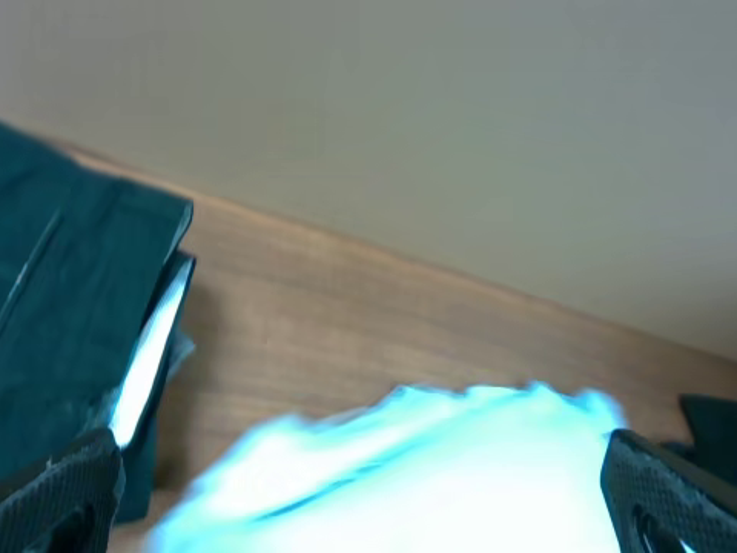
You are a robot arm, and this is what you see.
**Depth of the spot at pixel (650, 467) from the viewer? No need to be exact.**
0.08 m

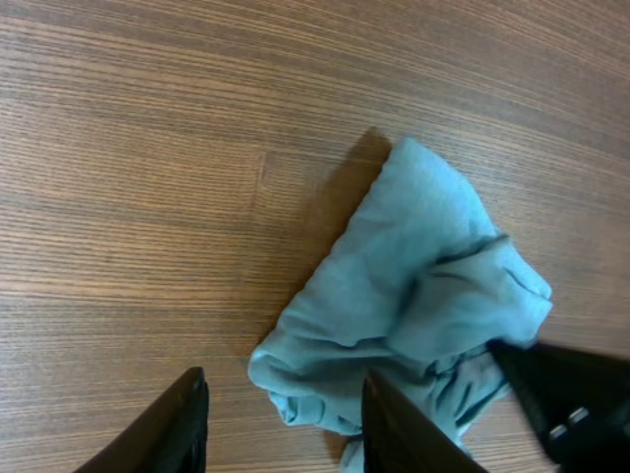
**Depth of the spot at pixel (428, 373) from the viewer? No need to be exact.**
0.29 m

